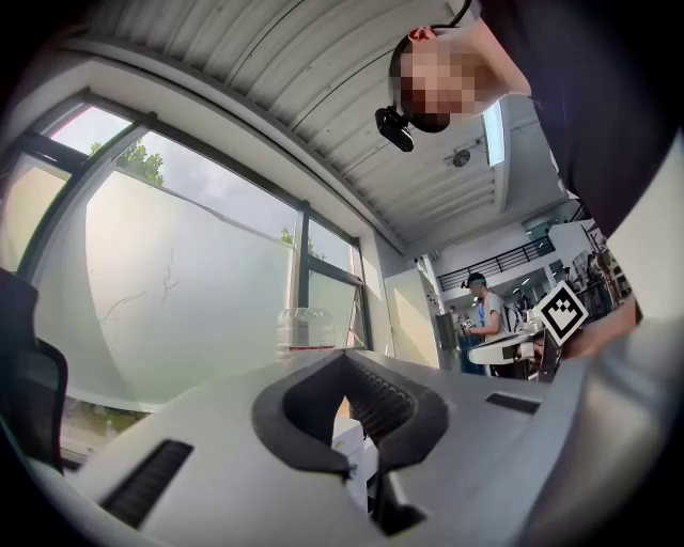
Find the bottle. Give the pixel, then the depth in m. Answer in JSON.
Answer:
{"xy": [307, 330], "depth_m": 0.554}

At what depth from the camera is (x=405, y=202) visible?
2.093m

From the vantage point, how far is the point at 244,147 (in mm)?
997

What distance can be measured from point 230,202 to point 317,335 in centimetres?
116.4

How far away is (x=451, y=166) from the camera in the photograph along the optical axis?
152.4cm

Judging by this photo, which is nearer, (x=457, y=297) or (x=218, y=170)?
(x=218, y=170)

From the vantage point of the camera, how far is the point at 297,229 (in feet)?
4.787

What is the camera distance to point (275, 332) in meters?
1.009

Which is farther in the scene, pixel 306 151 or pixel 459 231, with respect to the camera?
pixel 459 231

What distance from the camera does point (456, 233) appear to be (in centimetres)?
239.2

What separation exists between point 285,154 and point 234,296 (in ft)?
3.973

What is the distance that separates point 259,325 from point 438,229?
3.051 m

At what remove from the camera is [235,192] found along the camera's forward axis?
3.529ft

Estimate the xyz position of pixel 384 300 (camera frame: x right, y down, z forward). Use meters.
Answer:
(0.468, 0.322, 1.735)

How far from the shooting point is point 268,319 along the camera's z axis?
1.006 m

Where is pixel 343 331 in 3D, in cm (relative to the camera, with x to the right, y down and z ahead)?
(1.7, 58.9, 152.3)

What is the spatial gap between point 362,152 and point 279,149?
0.835 meters
